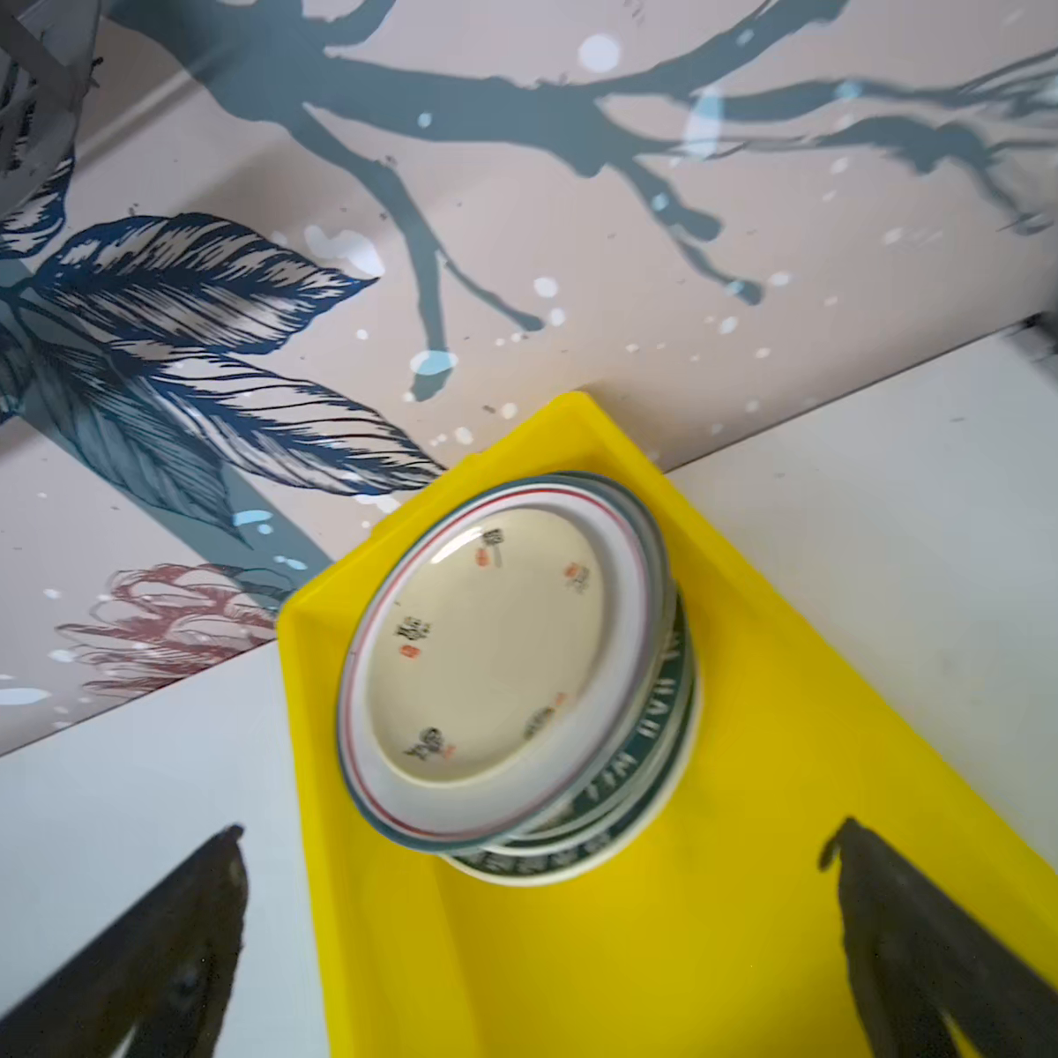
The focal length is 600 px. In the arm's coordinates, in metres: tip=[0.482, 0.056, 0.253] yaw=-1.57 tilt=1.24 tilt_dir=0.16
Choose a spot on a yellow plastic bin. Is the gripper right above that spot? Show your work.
Yellow plastic bin: pixel (680, 953)
Spot straight below the gripper: (770, 1002)
Gap right in the picture ~ -0.036 m
Gap up in the picture ~ 0.018 m
Picture right, in the arm's axes = (cos(yaw), sin(yaw)) = (cos(-1.57), sin(-1.57)) = (0.001, -1.000)
Picture up, in the arm's axes = (-sin(yaw), cos(yaw)) = (1.000, 0.001)
Move = gap right * picture right + gap up * picture up = -0.036 * (0.001, -1.000) + 0.018 * (1.000, 0.001) = (0.018, 0.036) m
New position = tip + move = (0.482, 0.056) + (0.018, 0.036) = (0.500, 0.092) m
Length of the move = sqrt(0.018**2 + 0.036**2) = 0.040 m
Lined up (within 0.02 m)? 0.040 >= 0.02, so no
